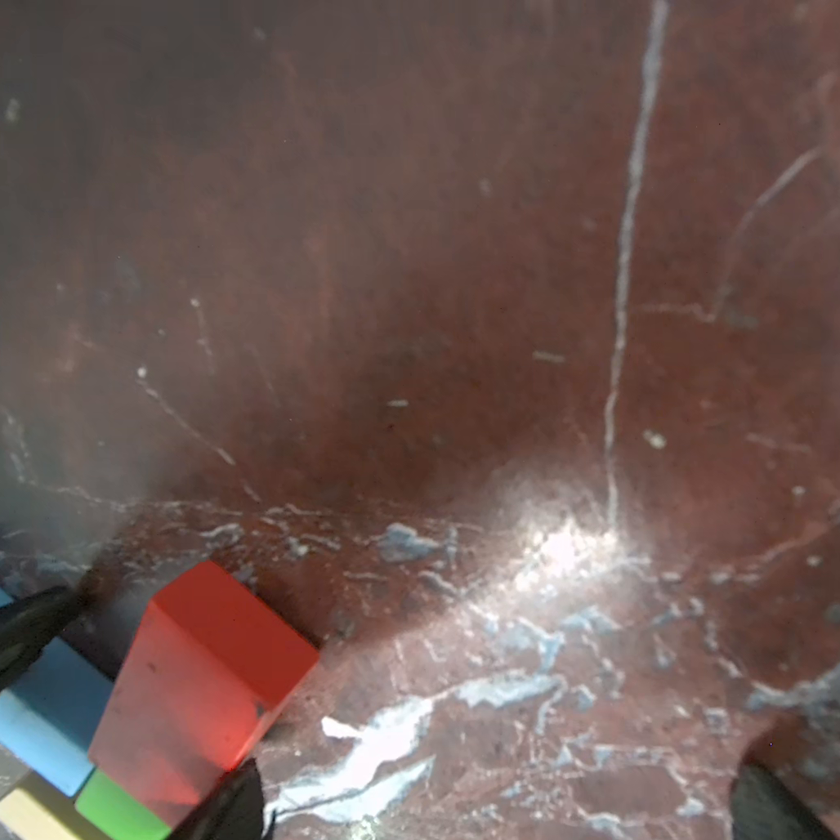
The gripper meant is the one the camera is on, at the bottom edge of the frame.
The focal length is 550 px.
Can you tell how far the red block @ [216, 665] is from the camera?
Approximately 9.9 cm.
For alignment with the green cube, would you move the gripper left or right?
Left.
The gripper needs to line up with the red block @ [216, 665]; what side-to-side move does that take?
Left by 5.1 cm.
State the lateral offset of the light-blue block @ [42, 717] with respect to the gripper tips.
Left by 10.8 cm.
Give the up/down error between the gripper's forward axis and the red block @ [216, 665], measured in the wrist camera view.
Up by 1.6 cm.
